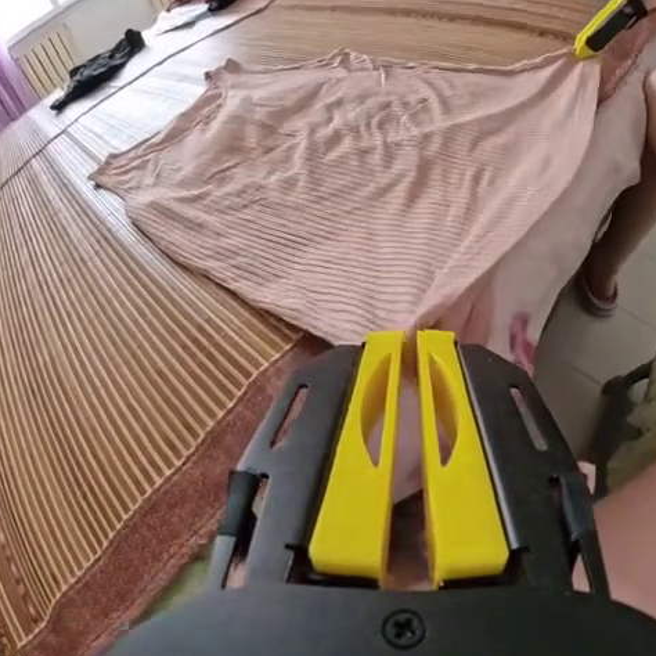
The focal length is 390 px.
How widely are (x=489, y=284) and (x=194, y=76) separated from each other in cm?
91.9

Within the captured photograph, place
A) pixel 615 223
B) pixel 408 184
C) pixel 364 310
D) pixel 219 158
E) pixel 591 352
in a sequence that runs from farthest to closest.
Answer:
pixel 591 352 → pixel 615 223 → pixel 219 158 → pixel 408 184 → pixel 364 310

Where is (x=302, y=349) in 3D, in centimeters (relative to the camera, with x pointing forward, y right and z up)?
(35.9, -2.4, -1.9)

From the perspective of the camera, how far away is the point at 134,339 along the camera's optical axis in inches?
16.96

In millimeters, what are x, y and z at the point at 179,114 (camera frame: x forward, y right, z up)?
(698, -312, 420)

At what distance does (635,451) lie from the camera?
1.466 feet

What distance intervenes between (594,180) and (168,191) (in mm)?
633

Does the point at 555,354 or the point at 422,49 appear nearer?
the point at 422,49

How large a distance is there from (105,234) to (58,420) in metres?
0.304

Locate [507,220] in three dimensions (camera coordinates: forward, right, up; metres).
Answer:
(0.379, 0.189, 0.117)

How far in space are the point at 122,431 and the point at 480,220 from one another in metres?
0.430

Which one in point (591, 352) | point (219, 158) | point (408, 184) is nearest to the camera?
point (408, 184)

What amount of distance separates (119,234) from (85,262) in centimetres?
7.0

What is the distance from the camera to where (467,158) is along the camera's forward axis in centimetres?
43.4

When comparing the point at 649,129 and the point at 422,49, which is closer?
the point at 649,129

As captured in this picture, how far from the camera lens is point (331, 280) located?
1.273ft

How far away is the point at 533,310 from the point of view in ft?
1.383

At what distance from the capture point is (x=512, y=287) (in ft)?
1.267

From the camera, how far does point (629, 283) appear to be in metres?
0.944

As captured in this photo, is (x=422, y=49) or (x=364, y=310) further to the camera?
(x=422, y=49)

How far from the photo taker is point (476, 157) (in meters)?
0.432

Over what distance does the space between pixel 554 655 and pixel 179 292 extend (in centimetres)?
47.0

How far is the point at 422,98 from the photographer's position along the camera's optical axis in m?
0.534
